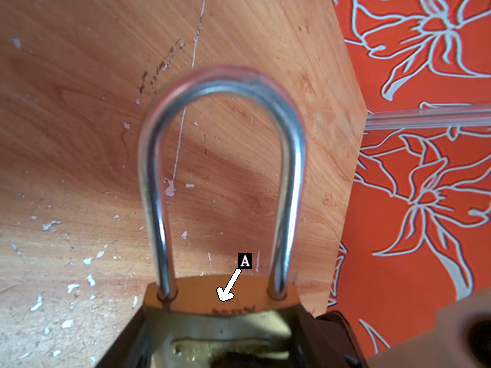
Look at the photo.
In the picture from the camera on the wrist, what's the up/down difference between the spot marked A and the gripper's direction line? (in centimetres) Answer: up 2 centimeters
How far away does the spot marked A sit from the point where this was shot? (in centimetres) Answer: 8 centimeters
